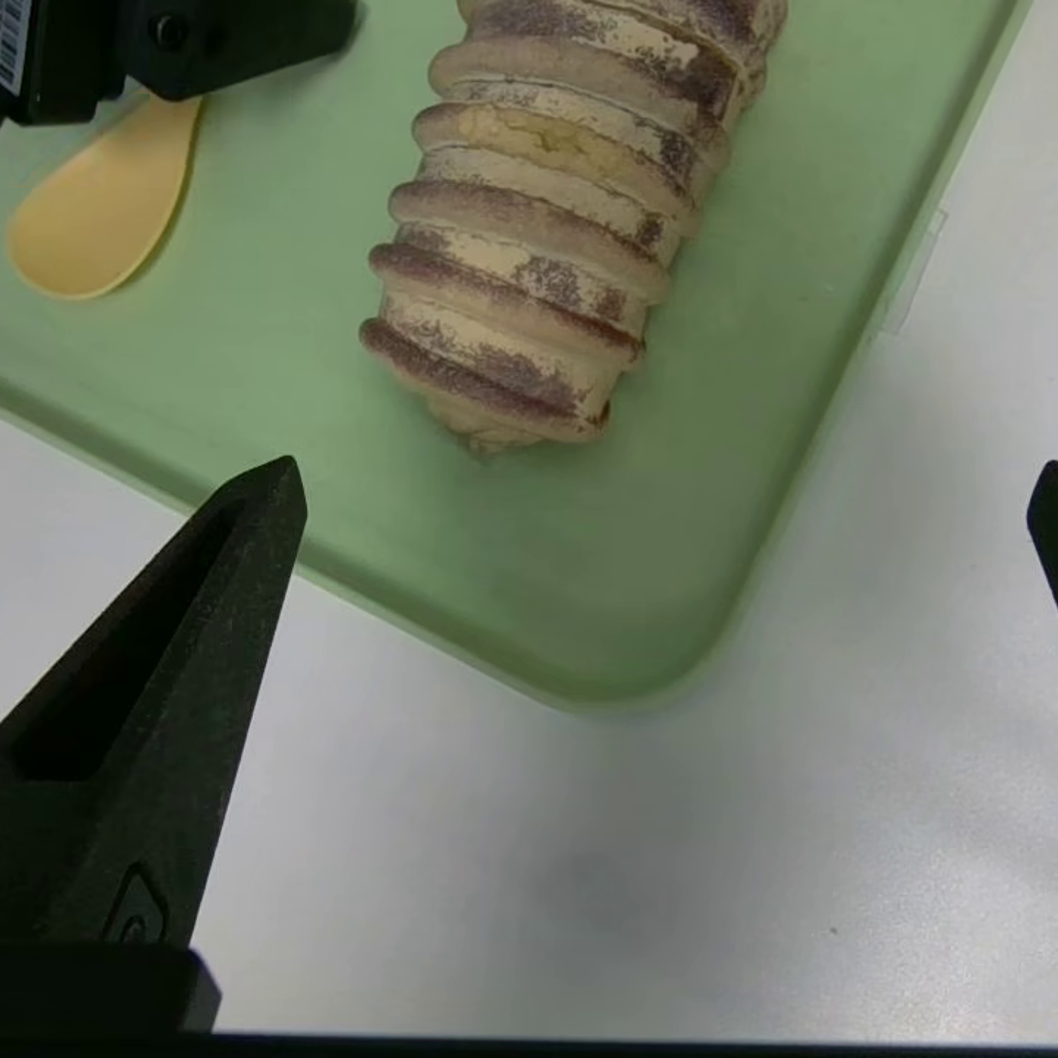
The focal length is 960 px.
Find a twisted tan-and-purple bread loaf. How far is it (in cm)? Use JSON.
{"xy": [595, 90], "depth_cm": 19.1}
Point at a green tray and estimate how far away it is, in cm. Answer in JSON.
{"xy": [550, 556], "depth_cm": 22.8}
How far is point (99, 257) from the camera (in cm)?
25.1
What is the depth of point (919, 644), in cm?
21.1
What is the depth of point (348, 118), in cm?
24.7
